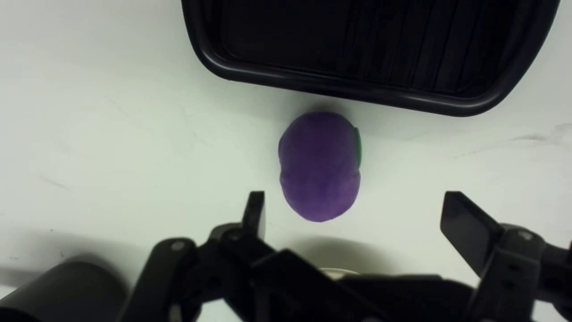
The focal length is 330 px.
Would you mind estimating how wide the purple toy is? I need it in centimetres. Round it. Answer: 5 cm
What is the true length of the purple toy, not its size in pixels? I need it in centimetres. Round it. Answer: 8 cm
